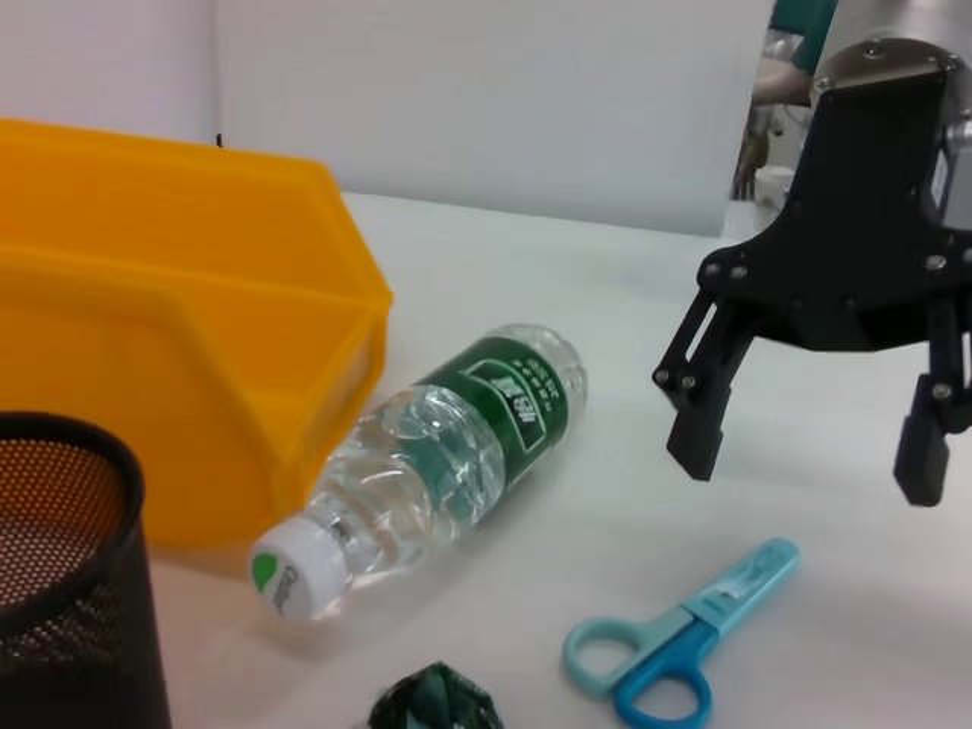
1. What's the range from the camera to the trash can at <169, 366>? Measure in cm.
30.8 cm.
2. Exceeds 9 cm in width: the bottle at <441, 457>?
No.
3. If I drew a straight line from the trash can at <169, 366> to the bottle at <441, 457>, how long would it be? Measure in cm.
10.2 cm.
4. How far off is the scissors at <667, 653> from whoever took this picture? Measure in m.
0.324 m.
